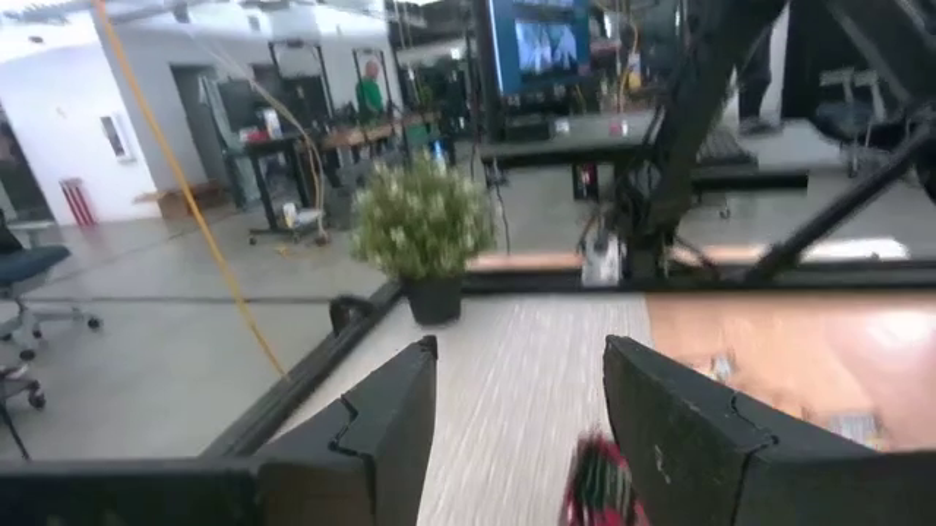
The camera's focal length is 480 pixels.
**Question:** Robot self-check: advance 600 mm in gripper direction; still short of the potted plant seen at (421,227)?
**Answer:** No.

**Question:** How much left-right adjustment before the fingers are lined up with the potted plant seen at (421,227)?
**Answer:** 69 mm left.

